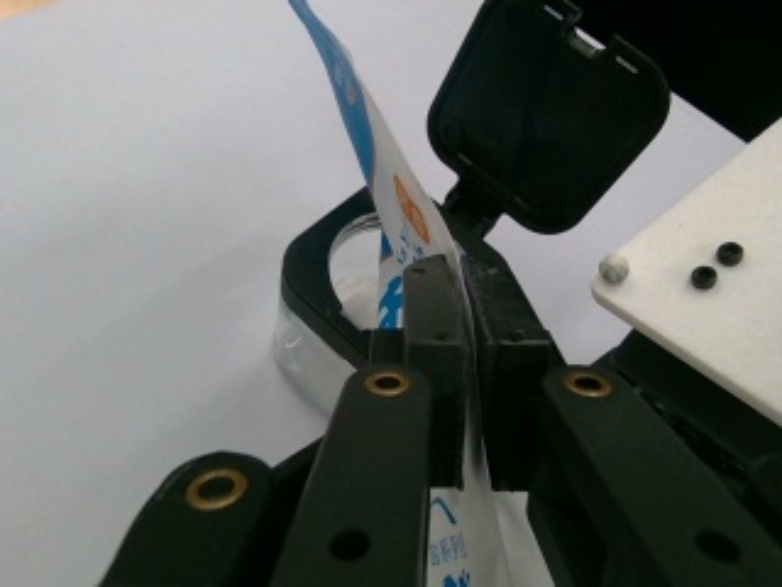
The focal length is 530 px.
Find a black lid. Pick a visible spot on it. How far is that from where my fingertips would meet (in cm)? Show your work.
Where the fingertips would meet: at (449, 324), depth ≈ 11.2 cm
Black lid: at (551, 103), depth ≈ 18.1 cm
Ahead = object depth - fingertip depth = 18.1 - 11.2 = 6.9 cm
Right of the fingertips ≈ 4.2 cm
Down from the fingertips ≈ -7.1 cm
Distance = √(ahead² + right² + down²) = √(6.9² + 4.2² + (-7.1)²) = 10.8 cm
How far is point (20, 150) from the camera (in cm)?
27.3
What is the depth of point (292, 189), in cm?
30.7
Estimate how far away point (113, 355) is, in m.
0.232
